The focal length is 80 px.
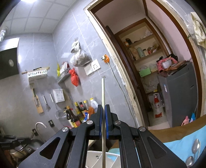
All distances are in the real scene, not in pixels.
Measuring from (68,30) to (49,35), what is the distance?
0.578 metres

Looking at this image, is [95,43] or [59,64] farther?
[59,64]

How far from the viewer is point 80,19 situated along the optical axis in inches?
25.26

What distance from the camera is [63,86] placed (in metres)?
0.974

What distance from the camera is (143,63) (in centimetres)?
159.1

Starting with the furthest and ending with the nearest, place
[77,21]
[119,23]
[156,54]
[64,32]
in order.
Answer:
[119,23] → [156,54] → [64,32] → [77,21]

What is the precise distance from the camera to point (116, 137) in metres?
0.066

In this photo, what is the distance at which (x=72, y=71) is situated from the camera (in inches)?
31.19

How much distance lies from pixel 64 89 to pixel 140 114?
0.933m

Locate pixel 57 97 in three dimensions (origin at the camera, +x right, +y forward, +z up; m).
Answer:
(-0.516, 0.800, -0.133)

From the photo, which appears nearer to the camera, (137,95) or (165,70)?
(137,95)

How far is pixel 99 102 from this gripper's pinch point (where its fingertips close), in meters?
0.637

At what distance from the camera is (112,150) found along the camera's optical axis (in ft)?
0.944

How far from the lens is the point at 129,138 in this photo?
0.055 meters

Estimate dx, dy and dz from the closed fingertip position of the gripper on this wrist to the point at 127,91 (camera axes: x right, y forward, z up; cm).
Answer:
(19.1, 46.6, -0.5)

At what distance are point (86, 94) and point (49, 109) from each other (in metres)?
0.490

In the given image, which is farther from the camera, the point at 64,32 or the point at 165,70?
the point at 165,70

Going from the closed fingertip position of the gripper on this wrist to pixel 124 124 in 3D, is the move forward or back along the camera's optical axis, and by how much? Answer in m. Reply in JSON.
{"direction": "back", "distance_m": 0.052}

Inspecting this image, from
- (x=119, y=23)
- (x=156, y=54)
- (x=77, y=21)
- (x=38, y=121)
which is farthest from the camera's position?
(x=119, y=23)

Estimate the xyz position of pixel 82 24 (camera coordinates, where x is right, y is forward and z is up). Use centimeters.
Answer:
(-21.1, 64.3, 66.6)

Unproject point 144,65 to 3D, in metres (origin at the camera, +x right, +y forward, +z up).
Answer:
(0.976, 1.577, 0.487)

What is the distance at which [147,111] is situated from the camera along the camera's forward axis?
5.390 feet

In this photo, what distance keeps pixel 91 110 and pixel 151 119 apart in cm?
136.9

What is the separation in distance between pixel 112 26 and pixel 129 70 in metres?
1.351

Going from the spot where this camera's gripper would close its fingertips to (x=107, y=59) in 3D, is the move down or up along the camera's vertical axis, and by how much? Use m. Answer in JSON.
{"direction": "up", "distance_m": 0.245}

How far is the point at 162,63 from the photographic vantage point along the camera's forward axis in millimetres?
892

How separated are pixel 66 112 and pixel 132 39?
1965 millimetres
